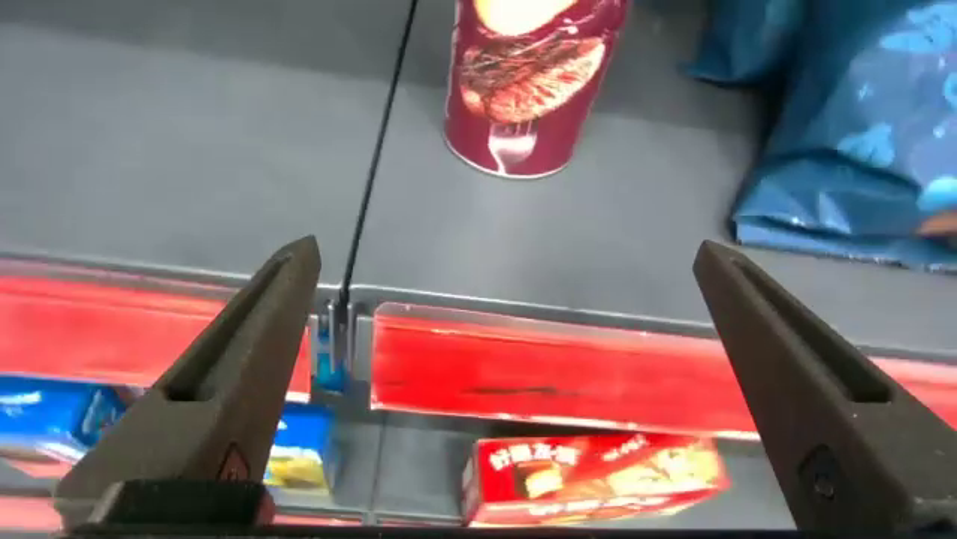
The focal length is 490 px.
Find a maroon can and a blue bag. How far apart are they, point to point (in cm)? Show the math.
Maroon can: pixel (533, 45), depth ≈ 17.6 cm
Blue bag: pixel (848, 196), depth ≈ 20.7 cm
Offset in the image plane ≈ 14.7 cm
Depth offset = 20.7 - 17.6 = 3.1 cm
Straight-line distance = sqrt(offset in the image plane^2 + depth offset^2) = sqrt(14.7^2 + 3.1^2) = 15.0 cm
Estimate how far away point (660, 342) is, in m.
0.188
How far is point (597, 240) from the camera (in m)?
0.211
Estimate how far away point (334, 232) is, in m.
0.194
